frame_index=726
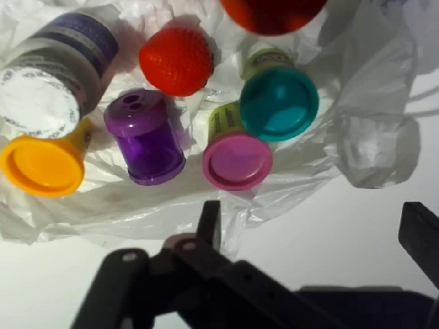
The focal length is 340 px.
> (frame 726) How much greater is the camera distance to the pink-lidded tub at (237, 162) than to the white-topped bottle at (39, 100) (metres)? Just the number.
0.061
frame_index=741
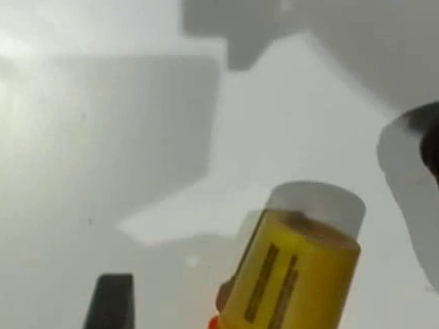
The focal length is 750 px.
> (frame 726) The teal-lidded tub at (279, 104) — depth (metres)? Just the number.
0.208
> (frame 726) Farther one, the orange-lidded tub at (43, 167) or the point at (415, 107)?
point at (415, 107)
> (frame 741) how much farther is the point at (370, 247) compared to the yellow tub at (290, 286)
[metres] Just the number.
0.042
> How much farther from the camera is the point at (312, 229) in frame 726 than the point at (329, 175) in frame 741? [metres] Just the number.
0.097
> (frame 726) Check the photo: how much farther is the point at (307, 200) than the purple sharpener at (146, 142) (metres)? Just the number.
0.111
